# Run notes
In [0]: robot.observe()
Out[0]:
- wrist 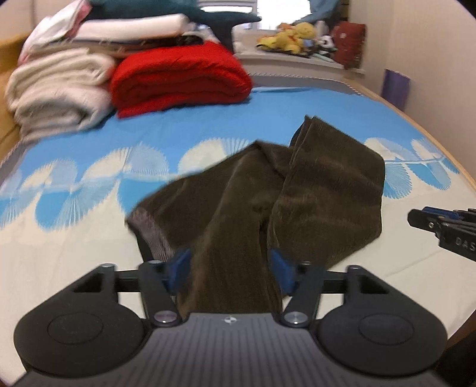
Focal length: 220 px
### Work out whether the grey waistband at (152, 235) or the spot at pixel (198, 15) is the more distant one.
the spot at pixel (198, 15)

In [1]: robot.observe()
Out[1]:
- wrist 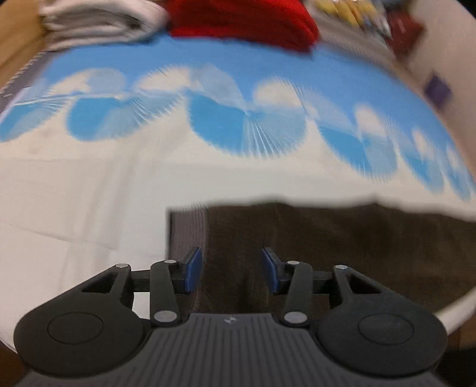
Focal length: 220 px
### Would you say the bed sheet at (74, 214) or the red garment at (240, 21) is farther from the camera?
the red garment

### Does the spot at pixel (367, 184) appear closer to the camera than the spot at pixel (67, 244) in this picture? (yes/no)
no

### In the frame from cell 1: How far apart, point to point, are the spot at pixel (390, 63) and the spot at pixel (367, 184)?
135.5 centimetres

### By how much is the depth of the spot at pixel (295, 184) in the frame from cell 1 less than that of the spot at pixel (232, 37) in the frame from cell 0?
43.4 centimetres

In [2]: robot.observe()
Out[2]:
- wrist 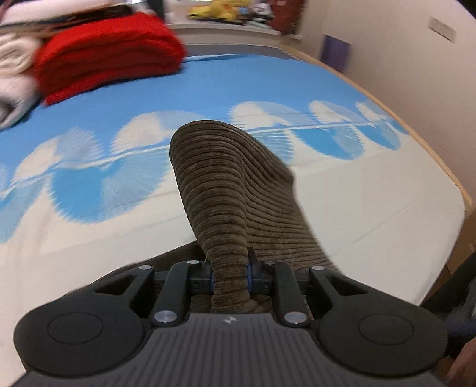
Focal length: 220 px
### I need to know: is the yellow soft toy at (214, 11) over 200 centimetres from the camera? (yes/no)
no

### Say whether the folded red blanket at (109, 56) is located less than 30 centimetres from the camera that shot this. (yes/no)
no

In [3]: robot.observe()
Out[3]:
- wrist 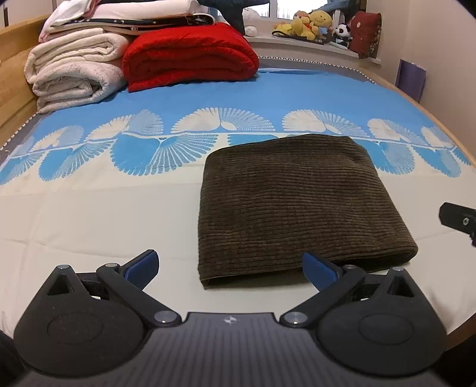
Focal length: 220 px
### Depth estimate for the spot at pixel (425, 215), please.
34.7 centimetres

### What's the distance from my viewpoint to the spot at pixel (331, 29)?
112.8 centimetres

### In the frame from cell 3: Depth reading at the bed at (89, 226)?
33.4 centimetres

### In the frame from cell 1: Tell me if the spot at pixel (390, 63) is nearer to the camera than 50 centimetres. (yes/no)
no

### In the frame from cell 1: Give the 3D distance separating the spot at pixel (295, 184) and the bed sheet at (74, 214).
37.4 centimetres

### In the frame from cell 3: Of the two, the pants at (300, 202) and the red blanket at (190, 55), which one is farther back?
the red blanket

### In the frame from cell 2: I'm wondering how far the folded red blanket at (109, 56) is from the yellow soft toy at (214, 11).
99.4 centimetres

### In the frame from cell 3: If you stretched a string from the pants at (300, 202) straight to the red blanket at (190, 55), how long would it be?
74.0 centimetres

